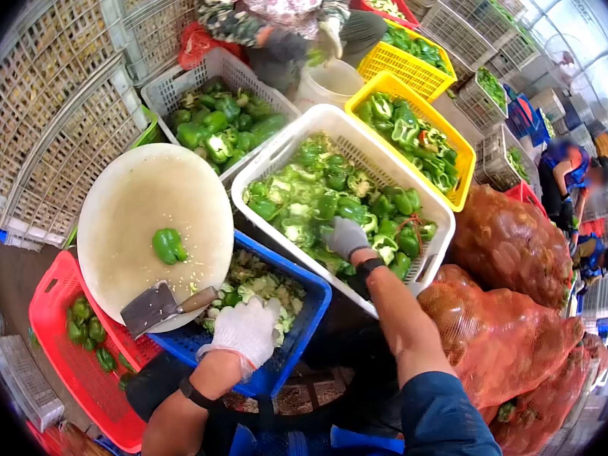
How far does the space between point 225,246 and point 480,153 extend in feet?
4.737

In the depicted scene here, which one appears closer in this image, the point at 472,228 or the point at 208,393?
the point at 208,393

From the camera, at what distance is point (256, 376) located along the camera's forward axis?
0.569m

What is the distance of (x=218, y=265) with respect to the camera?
485 millimetres

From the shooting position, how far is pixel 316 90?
706 mm

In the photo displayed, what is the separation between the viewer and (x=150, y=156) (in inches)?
19.72

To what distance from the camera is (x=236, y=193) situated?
1.791 ft

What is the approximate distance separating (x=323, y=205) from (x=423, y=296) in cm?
38.4

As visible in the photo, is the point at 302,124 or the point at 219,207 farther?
the point at 302,124

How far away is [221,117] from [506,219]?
1.051 meters

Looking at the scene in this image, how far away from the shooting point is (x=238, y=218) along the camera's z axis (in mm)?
789

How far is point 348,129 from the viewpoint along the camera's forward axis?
2.227 feet

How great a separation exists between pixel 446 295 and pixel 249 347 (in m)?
0.468

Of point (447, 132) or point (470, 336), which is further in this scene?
point (447, 132)

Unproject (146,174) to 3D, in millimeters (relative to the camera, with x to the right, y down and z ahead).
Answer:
(-407, -130, 488)

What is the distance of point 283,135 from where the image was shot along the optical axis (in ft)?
1.973

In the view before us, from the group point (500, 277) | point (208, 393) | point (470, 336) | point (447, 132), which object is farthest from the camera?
point (447, 132)

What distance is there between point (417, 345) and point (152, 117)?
2.777 feet

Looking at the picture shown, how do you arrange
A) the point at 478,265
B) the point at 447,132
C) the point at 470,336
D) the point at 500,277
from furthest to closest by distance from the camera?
the point at 447,132 → the point at 478,265 → the point at 500,277 → the point at 470,336

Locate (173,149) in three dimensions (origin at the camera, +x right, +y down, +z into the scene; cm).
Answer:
(-34.7, -19.9, 52.1)

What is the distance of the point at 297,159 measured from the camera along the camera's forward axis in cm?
73.3

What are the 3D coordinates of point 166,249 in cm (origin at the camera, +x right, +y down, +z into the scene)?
(-30.1, 5.1, 44.5)

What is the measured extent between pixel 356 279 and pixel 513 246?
0.629 metres
